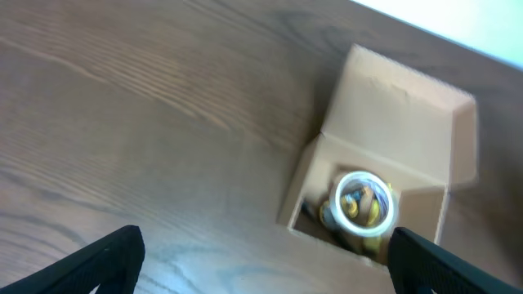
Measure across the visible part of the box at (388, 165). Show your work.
Actual size ≈ 19.1 cm
Opposite edges: (318, 135), (447, 191)
Size in pixels = √((447 − 318)² + (191 − 135)²) = 141 px
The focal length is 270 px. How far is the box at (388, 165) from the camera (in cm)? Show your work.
Distance from the camera = focal length × actual size / size in pixels = 270 × 19.1 / 141 = 36.6 cm
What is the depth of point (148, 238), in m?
0.395
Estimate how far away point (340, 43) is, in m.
0.509
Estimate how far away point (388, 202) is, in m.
0.398
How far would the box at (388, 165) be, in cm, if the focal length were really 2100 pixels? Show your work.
Distance from the camera = focal length × actual size / size in pixels = 2100 × 19.1 / 141 = 284.5 cm
